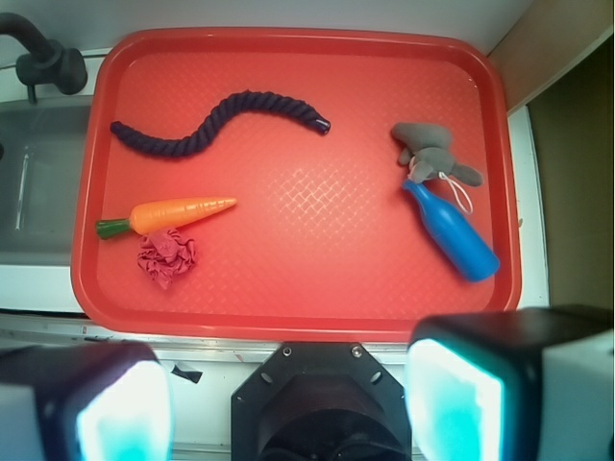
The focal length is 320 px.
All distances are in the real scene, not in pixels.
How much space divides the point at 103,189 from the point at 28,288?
0.121m

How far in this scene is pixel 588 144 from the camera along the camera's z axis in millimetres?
264

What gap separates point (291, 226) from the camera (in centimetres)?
29.7

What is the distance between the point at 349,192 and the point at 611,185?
23.1 centimetres

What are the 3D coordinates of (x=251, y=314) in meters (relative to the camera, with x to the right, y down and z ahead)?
(-0.037, 0.072, 0.286)

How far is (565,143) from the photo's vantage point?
0.289 metres

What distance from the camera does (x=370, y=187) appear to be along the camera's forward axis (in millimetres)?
304

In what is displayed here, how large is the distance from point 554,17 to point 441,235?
0.697 feet

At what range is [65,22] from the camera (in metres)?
0.288

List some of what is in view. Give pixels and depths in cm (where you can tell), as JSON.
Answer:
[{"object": "blue rope", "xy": [208, 127]}, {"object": "small grey soft toy", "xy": [430, 151], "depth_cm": 27.9}, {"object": "toy carrot", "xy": [171, 215], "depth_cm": 27.2}, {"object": "light blue bottle", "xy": [453, 233], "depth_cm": 27.7}, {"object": "crumpled red cloth", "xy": [165, 259], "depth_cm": 26.1}]

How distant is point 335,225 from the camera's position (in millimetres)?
299

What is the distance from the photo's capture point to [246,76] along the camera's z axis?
31.4 centimetres

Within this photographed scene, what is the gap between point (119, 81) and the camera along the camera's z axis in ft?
1.017

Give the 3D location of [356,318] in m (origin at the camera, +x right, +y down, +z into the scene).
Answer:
(0.058, 0.076, 0.289)
